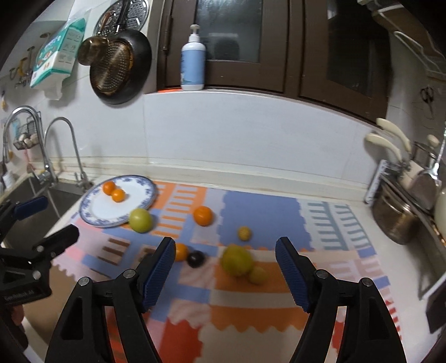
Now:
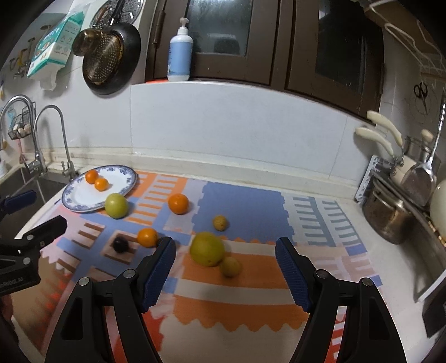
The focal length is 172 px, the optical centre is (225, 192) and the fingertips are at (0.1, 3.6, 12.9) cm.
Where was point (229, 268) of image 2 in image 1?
[257, 277]
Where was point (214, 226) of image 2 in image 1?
[239, 236]
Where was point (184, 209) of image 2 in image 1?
[209, 221]
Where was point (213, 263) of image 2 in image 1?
[243, 273]
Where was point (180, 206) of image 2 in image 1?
[206, 219]
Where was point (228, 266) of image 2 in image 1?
[256, 275]
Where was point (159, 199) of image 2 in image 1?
[181, 211]
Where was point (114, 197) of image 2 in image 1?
[139, 212]
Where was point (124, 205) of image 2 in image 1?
[149, 219]
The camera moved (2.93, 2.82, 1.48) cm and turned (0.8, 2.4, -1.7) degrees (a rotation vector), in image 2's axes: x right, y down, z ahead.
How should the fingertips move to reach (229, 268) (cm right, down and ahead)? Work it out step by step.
In image 1: (257, 277)
Lens distortion: too large to triangulate
Depth ≈ 21.3 cm
Right of the camera ≈ 0.5 cm
Down from the camera ≈ 10.2 cm
Offset = (right, down, depth) − fingertips = (0.5, 10.2, 21.3) − (0.1, 3.6, 12.9) = (0.4, 6.6, 8.4) cm
Is that point where the fingertips would close? no
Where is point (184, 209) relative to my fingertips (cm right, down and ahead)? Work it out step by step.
In image 1: (209, 221)
Lens distortion: small
Without the rotation = (209, 221) rotated by (-0.8, -2.4, 1.7) degrees = (201, 223)
Disparity in x = 201 − 184 = 17 px
Pixels from centre = 201 − 225 = -24 px
Depth = (focal length × move right − pixels from centre × move ahead) ÷ disparity = (172 × 2.93 − (-24) × 1.48) ÷ 17 = (503.96 − (-35.52)) ÷ 17 = 539.48 ÷ 17 = 31.7 cm
Right of the camera ≈ -7.8 cm
Down from the camera ≈ 3.3 cm
Offset = (right, down, depth) − fingertips = (-7.8, 3.3, 31.7) − (0.1, 3.6, 12.9) = (-7.9, -0.3, 18.8) cm
Is that point where the fingertips would close? no
